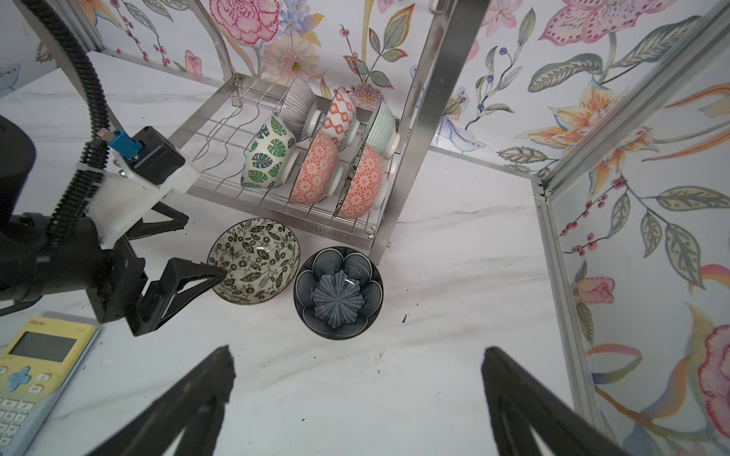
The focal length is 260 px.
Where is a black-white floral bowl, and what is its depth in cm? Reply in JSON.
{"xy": [338, 284], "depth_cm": 37.1}
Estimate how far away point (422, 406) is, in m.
0.318
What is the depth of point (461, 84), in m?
0.531
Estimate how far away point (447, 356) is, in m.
0.353
